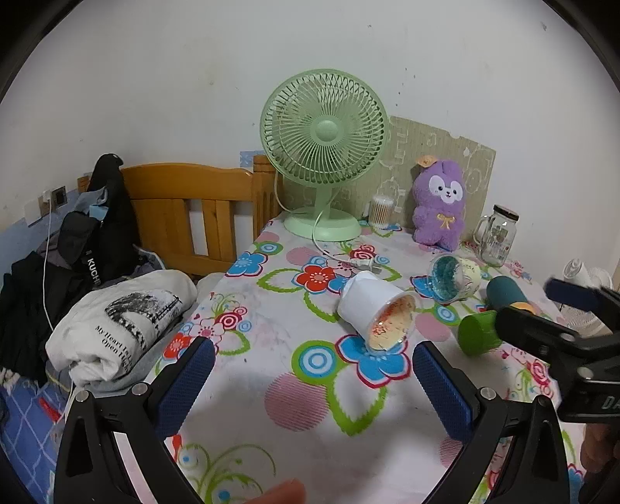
Depth of the spot at (x=235, y=243) from the viewer? ~69.6 centimeters
How far back from the lens is the spot at (x=488, y=360)? ~22.6 centimeters
Measure the straight-line distance from the spot at (x=235, y=243) to the spot at (x=136, y=150). ~50.3 centimeters
Let me know the depth of the spot at (x=150, y=302). ~39.2 centimeters
What's the difference between how far the spot at (x=503, y=157) is and how far the spot at (x=215, y=336) is from the camera? ~20.4 centimeters
